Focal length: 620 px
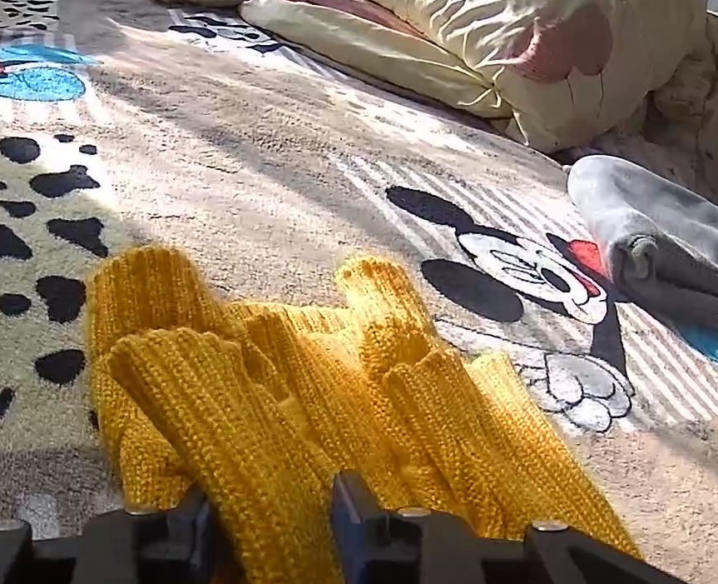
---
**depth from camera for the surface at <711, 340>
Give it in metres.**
approx. 0.467 m

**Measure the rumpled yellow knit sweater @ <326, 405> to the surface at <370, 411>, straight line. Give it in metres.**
approx. 0.018 m

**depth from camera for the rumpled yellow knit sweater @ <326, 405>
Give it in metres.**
approx. 0.210 m

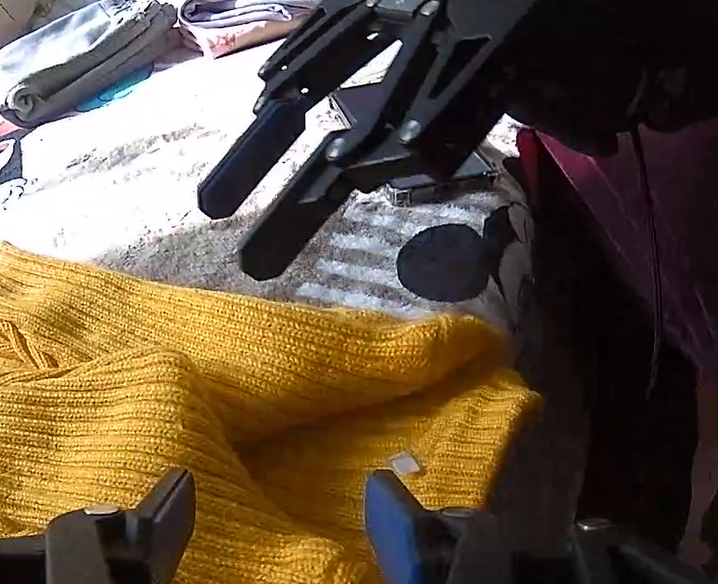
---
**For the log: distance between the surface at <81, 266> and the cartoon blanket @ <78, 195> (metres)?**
approx. 0.172 m

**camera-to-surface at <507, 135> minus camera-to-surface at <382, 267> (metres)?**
approx. 0.101 m

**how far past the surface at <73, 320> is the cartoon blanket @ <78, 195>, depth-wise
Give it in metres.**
approx. 0.172 m

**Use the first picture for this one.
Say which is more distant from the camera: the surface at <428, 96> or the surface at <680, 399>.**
the surface at <428, 96>

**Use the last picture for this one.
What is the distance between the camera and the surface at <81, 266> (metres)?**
approx. 0.307 m

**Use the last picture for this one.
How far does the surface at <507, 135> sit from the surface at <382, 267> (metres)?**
approx. 0.175 m

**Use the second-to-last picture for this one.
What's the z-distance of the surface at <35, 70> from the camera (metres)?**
approx. 0.440 m

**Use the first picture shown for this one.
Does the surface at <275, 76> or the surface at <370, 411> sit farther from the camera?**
the surface at <275, 76>

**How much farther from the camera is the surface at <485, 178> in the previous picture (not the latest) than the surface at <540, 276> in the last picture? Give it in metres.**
0.182 m

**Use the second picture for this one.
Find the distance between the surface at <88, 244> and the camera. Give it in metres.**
approx. 0.391 m

